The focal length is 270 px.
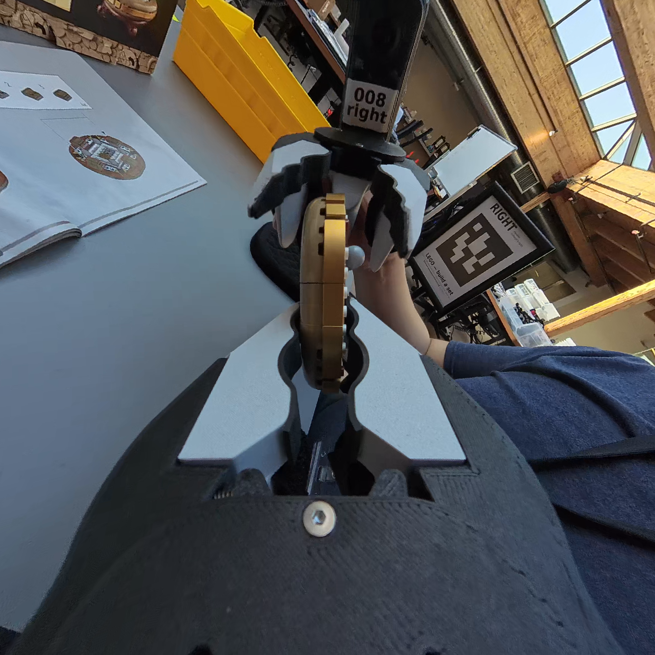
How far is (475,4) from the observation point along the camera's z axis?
15.542 ft

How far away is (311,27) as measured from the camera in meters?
1.268

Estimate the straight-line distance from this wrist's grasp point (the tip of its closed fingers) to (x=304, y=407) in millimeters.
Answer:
195

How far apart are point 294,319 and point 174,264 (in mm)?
218

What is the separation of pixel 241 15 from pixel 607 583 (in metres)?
0.878

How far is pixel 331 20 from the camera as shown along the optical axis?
4763 mm

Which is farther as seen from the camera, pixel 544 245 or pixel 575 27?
pixel 575 27

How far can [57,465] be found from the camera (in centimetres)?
15.6

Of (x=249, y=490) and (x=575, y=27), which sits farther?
(x=575, y=27)

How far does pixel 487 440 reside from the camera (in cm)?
6.8

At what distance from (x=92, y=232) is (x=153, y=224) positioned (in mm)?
59

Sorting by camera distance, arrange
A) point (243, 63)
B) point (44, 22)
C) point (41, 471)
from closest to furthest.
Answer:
point (41, 471), point (44, 22), point (243, 63)

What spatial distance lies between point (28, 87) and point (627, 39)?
16.431ft

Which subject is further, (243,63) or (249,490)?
(243,63)

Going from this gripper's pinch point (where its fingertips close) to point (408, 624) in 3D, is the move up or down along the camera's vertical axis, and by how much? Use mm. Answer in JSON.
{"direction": "down", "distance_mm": 57}

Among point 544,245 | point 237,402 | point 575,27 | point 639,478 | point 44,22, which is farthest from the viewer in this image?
point 575,27

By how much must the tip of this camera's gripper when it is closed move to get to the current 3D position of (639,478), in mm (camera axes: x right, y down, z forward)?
(235, 128, 54)

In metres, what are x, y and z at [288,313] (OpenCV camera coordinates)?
(-0.017, -0.006, 0.119)

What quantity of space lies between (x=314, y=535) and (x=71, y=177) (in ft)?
1.095

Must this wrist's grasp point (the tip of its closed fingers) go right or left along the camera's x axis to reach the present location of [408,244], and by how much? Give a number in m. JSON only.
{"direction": "right", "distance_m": 0.039}

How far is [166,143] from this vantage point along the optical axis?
0.350m

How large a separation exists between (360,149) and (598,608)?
325 mm

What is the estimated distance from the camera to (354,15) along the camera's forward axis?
0.573 feet

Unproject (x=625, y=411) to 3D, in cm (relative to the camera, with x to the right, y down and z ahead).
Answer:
(26.7, 7.6, 24.7)

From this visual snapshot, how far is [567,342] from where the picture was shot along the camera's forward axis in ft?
12.079

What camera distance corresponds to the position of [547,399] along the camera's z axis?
277 mm

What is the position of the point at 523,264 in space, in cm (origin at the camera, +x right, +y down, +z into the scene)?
(50.1, -16.2, 70.3)
